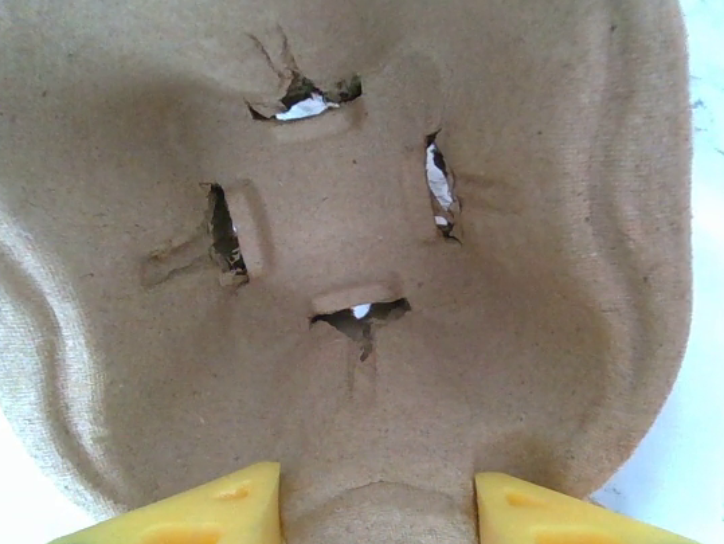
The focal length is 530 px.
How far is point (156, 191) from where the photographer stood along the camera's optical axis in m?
0.105

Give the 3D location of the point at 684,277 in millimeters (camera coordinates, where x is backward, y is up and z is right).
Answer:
(-72, -1, 45)

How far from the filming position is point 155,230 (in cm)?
10.2

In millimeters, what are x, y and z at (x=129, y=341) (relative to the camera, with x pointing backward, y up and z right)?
(-92, -12, -40)

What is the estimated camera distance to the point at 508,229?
91mm

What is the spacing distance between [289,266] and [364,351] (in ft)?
0.087

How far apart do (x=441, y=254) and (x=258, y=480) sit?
6.2 cm

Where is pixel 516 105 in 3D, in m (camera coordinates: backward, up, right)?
(-0.081, 0.025, 0.024)

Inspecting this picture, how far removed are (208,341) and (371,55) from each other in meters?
0.066

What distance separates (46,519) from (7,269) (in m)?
0.169

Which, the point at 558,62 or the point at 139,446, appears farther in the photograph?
the point at 139,446

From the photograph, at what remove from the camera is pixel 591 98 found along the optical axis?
0.225 ft

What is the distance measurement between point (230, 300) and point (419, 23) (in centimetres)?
6.8

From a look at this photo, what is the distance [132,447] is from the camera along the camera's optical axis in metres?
0.090

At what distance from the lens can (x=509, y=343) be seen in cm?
9.7

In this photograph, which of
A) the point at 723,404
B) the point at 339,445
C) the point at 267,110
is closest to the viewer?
the point at 339,445

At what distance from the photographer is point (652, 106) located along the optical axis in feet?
0.217

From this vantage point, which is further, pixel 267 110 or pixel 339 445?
pixel 267 110

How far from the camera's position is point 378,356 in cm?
10.6

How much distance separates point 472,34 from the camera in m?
0.086

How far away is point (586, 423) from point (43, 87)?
0.102m

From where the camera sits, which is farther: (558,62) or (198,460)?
(198,460)

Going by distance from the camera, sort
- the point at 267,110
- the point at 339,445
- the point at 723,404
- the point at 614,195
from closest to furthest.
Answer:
the point at 614,195, the point at 339,445, the point at 267,110, the point at 723,404
